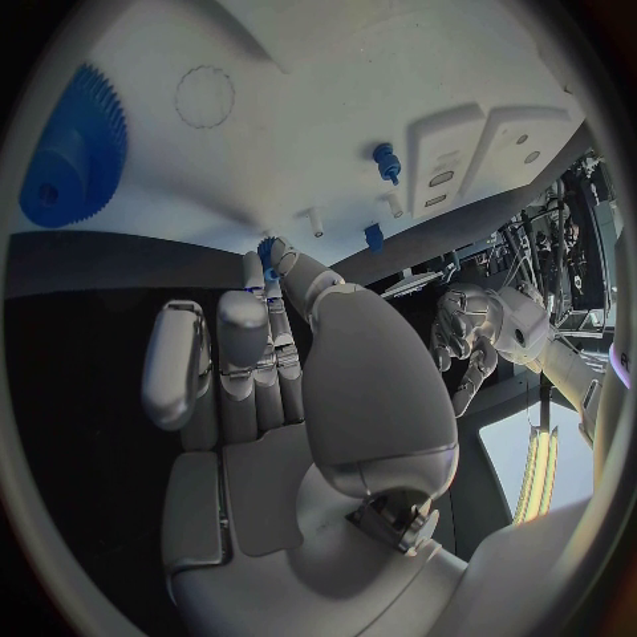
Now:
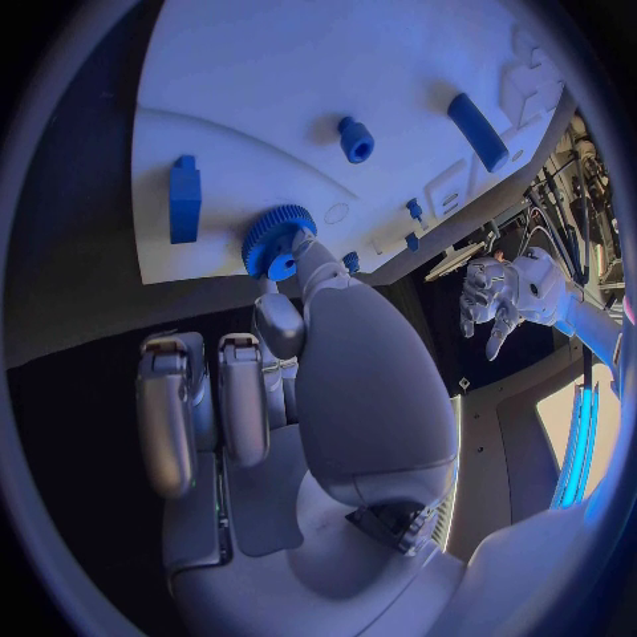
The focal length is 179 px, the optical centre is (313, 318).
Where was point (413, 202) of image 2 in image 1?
[387, 149]
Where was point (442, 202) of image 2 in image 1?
[430, 177]
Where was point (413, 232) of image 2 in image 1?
[377, 224]
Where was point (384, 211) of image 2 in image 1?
[329, 145]
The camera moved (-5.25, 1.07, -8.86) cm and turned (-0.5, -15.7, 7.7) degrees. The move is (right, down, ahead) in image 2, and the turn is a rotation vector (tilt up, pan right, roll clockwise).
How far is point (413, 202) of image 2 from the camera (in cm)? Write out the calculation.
Same point in image 1: (387, 149)
Lens distortion: too large to triangulate
Depth ~ 15.8 cm
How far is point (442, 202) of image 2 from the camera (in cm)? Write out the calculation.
Same point in image 1: (430, 177)
Lens distortion: too large to triangulate
Depth ~ 16.6 cm
